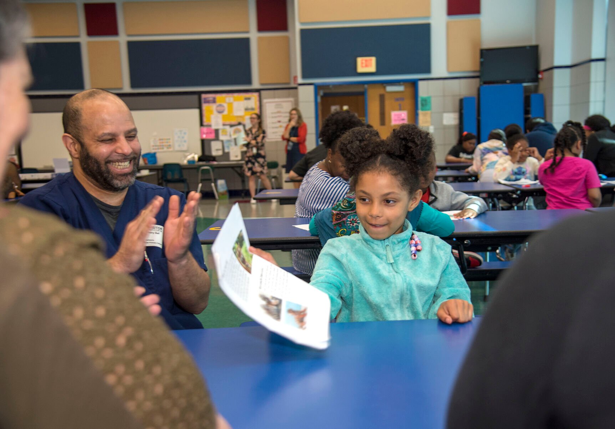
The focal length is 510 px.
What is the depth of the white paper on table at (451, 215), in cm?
325.4
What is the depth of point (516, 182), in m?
4.875
